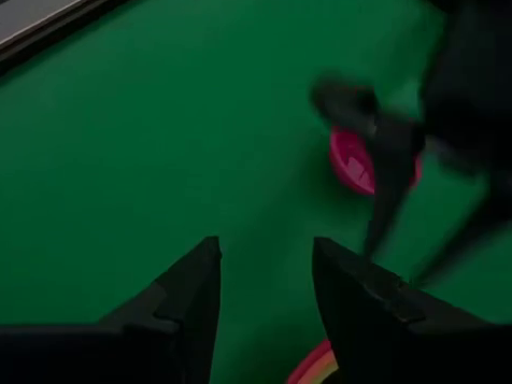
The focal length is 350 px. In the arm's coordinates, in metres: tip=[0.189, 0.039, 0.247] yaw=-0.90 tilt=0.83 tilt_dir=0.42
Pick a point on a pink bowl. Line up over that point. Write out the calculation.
Pink bowl: at (353, 164)
Spot straight below the gripper: (179, 325)
Gap right in the image ≈ 0.175 m
Gap up in the image ≈ 0.171 m
Image right, in the arm's axes = (cos(yaw), sin(yaw)) = (cos(-0.90), sin(-0.90)) = (0.622, -0.783)
Image up, in the arm's axes = (-sin(yaw), cos(yaw)) = (0.783, 0.622)
Move = gap right · image right + gap up · image up = 0.175 · (0.622, -0.783) + 0.171 · (0.783, 0.622) = (0.243, -0.031) m
Target = tip + move = (0.189, 0.039) + (0.243, -0.031) = (0.432, 0.008) m
Length of the move = √(0.243² + (-0.031)²) = 0.245 m
Lined up already (within 0.02 m)? 0.245 ≥ 0.02, so no
